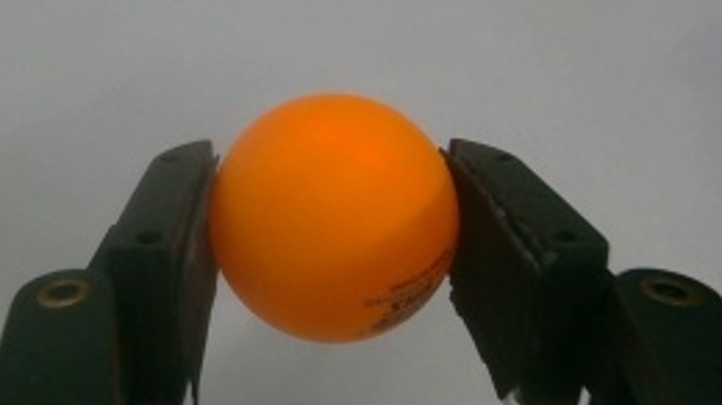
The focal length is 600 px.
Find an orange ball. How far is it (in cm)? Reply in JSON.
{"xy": [334, 214], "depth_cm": 7.5}
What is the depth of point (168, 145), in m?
0.208
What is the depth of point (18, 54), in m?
0.208
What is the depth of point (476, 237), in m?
0.083
